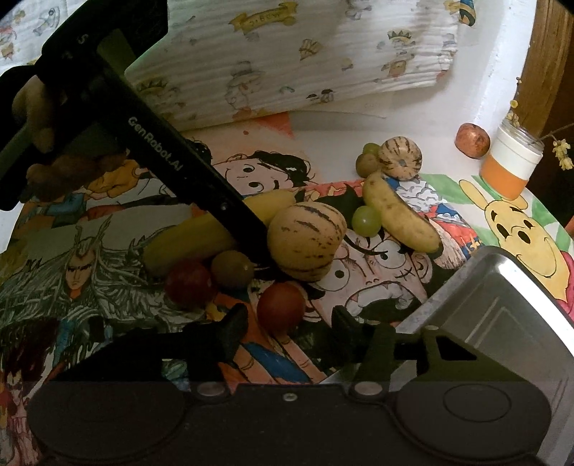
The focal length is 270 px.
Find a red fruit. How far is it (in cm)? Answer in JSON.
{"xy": [282, 310], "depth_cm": 14.9}
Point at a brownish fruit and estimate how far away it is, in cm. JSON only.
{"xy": [231, 269], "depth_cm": 16.3}
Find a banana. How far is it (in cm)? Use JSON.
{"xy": [201, 233], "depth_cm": 16.7}
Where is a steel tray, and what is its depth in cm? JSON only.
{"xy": [502, 315], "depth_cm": 16.6}
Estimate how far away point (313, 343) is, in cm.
15.7
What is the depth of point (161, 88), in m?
0.229
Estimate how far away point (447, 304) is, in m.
0.168
